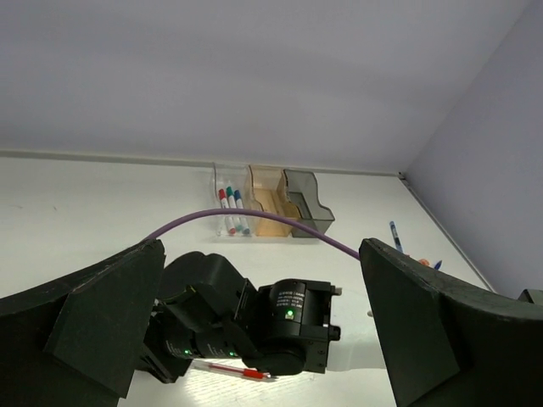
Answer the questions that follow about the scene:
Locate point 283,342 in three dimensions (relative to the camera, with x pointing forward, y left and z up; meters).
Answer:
(0.280, -0.008, -0.113)

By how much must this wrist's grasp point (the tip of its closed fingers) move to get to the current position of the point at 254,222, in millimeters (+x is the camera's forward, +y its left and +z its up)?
(511, 32, -12)

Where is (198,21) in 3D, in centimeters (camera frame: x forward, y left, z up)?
(59.9, 13.7, 33.9)

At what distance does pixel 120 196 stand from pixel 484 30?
913 millimetres

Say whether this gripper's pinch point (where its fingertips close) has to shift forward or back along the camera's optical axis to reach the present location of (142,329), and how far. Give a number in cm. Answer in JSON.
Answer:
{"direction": "back", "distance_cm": 2.1}

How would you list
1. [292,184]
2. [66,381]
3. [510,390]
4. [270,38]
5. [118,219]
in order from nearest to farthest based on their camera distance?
1. [510,390]
2. [66,381]
3. [118,219]
4. [270,38]
5. [292,184]

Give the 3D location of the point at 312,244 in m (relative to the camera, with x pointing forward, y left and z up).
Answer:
(0.717, -0.083, -0.078)

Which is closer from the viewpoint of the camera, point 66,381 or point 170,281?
point 66,381

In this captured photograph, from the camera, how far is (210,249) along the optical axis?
2.037 feet

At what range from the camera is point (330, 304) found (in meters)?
0.305

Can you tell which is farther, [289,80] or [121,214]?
[289,80]

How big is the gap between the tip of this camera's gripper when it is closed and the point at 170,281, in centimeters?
16.9

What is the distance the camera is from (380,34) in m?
0.722

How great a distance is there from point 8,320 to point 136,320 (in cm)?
6.1

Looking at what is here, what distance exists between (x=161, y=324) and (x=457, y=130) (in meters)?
0.939

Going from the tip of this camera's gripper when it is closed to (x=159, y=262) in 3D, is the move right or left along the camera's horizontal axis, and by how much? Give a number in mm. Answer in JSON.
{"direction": "left", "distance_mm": 45}

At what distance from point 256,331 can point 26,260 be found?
408mm

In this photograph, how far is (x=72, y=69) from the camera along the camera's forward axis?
0.593m

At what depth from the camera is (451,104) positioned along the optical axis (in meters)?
0.945

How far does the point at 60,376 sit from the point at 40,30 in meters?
0.656

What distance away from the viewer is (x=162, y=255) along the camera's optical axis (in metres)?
0.151

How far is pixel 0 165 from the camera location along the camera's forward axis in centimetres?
60.0

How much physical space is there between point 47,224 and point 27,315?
1.895ft

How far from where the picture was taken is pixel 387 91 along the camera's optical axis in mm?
844

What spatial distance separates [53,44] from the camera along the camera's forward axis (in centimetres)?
55.8

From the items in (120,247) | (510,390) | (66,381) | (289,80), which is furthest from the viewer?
(289,80)
